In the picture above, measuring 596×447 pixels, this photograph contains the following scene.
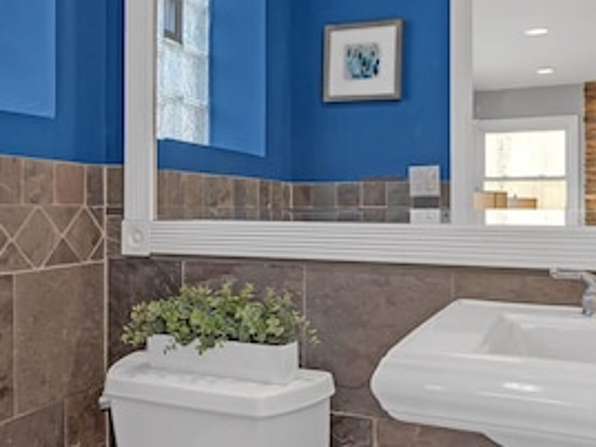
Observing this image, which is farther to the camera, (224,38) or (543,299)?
(224,38)

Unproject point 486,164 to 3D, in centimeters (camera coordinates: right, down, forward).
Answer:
(36, -12, 141)

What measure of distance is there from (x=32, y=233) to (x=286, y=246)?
0.56 m

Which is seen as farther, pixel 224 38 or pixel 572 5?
pixel 224 38

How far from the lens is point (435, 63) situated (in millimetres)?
1474

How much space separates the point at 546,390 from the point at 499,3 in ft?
2.80

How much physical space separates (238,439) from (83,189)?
709 millimetres

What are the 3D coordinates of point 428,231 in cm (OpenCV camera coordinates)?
(26, 1, 143)

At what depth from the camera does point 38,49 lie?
62.5 inches

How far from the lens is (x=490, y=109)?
1414 millimetres

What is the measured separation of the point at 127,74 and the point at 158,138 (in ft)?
0.60

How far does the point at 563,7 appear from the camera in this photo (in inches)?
53.2

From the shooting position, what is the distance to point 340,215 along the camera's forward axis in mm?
1541

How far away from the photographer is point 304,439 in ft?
4.68

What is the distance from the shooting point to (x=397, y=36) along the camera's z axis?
151 cm

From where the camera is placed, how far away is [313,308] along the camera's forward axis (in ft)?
5.07

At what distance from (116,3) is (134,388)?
3.15 ft

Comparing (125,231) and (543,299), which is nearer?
(543,299)

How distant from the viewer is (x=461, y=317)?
123cm

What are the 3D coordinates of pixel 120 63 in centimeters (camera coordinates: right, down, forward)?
(-45, -41, 176)

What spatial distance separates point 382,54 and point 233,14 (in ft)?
1.31
